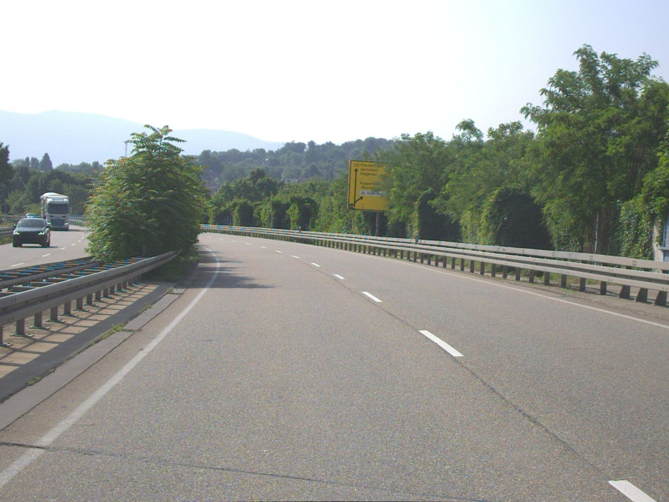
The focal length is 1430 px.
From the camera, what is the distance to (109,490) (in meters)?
8.32

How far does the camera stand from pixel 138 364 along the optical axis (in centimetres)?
1538

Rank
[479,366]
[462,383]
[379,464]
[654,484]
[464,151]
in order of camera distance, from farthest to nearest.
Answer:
[464,151]
[479,366]
[462,383]
[379,464]
[654,484]

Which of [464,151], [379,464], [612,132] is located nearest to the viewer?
[379,464]

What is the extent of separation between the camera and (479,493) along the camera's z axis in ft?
26.8

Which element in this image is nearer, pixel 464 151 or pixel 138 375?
pixel 138 375

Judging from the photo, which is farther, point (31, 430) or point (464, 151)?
point (464, 151)

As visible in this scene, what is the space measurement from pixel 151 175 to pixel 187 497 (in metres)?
29.8

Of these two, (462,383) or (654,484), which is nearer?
(654,484)

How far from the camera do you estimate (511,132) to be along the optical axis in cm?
6782

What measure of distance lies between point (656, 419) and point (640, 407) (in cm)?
69

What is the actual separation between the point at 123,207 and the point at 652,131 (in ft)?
53.7

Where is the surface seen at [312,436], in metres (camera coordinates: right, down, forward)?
(-0.16, 1.32, 10.27)

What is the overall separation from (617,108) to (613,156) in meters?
2.25

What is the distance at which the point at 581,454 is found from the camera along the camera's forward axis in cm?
950

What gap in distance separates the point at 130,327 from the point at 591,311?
27.8 ft

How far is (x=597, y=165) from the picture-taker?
145 ft

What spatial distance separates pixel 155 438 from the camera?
1023 centimetres

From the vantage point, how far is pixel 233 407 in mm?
11911

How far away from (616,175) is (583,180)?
2.02m

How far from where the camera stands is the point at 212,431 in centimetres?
1051

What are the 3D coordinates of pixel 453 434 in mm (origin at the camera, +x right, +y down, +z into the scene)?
(870, 1333, 10521)

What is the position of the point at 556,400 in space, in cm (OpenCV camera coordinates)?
(192, 129, 1243)
